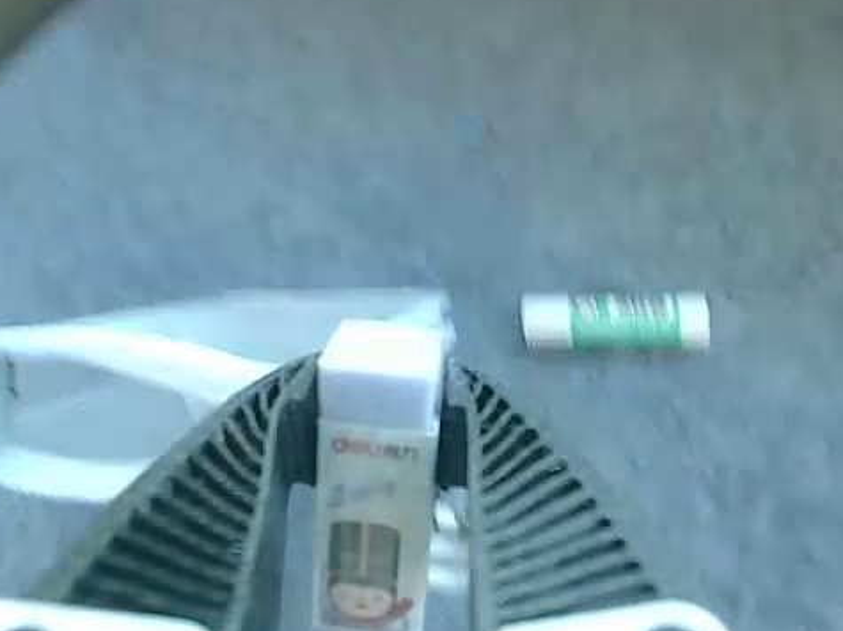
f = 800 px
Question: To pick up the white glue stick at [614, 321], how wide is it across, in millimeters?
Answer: Somewhere near 26mm.

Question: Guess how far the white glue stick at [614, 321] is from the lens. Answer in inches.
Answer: Estimated at 14.1in.

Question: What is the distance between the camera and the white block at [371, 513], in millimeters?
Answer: It's 120mm away.

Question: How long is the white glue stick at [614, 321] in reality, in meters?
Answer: Approximately 0.082m.

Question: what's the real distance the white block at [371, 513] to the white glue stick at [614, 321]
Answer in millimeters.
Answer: It comes to 256mm.

